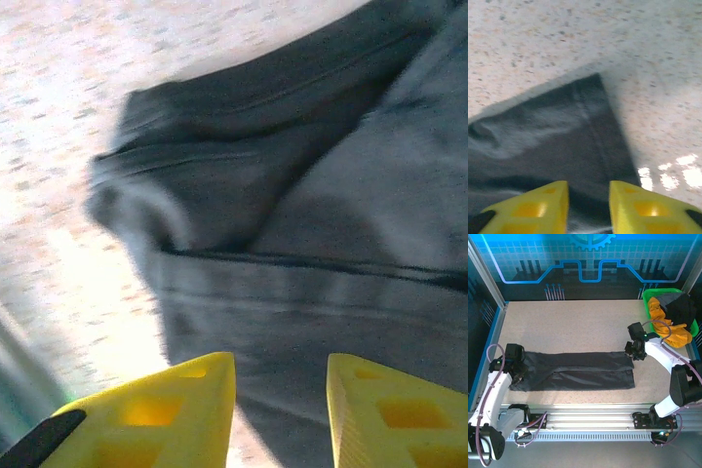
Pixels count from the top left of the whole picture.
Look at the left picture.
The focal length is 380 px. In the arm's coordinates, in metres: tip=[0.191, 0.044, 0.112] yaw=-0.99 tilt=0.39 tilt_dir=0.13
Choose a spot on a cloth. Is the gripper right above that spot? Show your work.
Cloth: pixel (403, 195)
Spot straight below the gripper: (253, 293)
Error right in the picture ≈ 0.069 m
Error up in the picture ≈ 0.041 m
Picture right, in the arm's axes = (cos(yaw), sin(yaw)) = (cos(-0.99), sin(-0.99)) = (0.549, -0.836)
Picture up, in the arm's axes = (-sin(yaw), cos(yaw)) = (0.836, 0.549)
Move = error right · picture right + error up · picture up = 0.069 · (0.549, -0.836) + 0.041 · (0.836, 0.549) = (0.072, -0.035) m
Goal = tip + move = (0.191, 0.044) + (0.072, -0.035) = (0.263, 0.009) m
Distance to move = √(0.072² + (-0.035)²) = 0.080 m
Lined up (within 0.02 m)? 0.080 ≥ 0.02, so no
